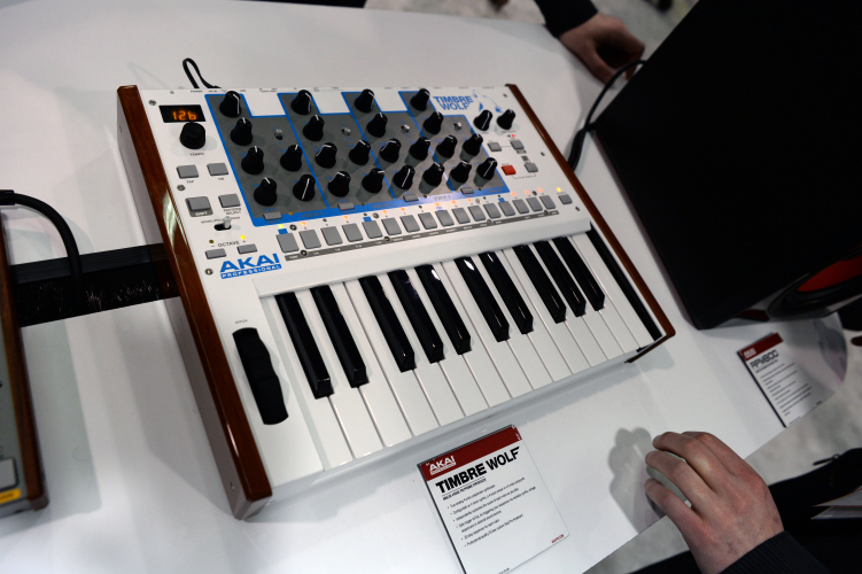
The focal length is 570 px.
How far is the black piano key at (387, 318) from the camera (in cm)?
44.7
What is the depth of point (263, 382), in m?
0.37
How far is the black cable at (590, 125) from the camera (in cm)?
82.7
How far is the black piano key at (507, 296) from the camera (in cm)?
51.0
